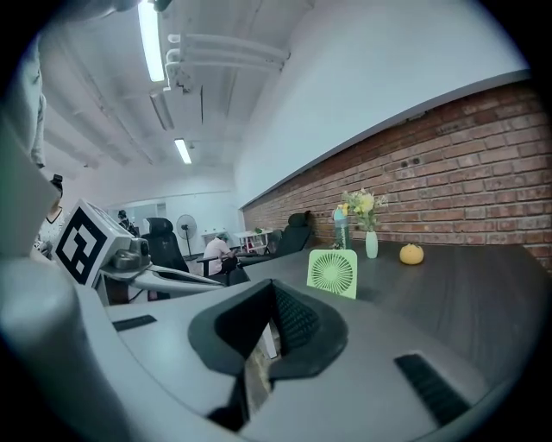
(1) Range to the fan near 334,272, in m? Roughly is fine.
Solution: 0.31 meters
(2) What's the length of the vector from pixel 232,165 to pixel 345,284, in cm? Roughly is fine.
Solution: 498 centimeters
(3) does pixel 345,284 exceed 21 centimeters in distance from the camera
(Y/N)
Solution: Y
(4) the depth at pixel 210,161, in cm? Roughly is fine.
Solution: 400 centimeters
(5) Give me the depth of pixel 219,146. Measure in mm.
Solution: 3286 millimeters
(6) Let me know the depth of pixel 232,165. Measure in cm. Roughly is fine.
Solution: 450 centimeters
